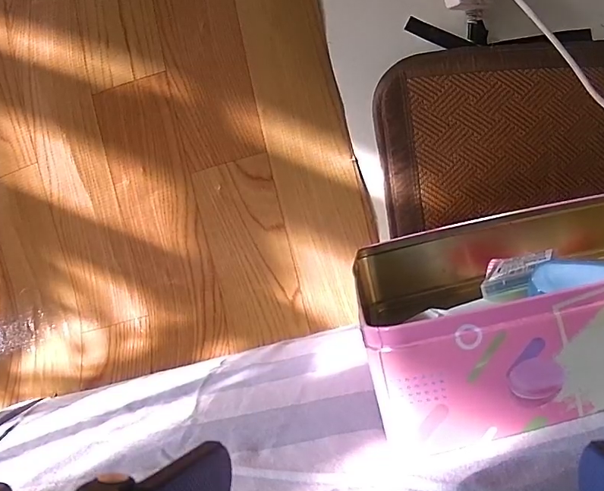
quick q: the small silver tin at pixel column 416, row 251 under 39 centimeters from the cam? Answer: I can't answer that: there isn't a small silver tin in the photo.
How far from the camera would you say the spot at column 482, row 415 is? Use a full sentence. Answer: In this image, the depth of the spot at column 482, row 415 is roughly 26.2 centimeters.
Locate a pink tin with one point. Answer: column 596, row 351
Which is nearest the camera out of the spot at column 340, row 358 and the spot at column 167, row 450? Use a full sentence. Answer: Depth-wise, of the spot at column 340, row 358 and the spot at column 167, row 450, the nearer is the spot at column 167, row 450.
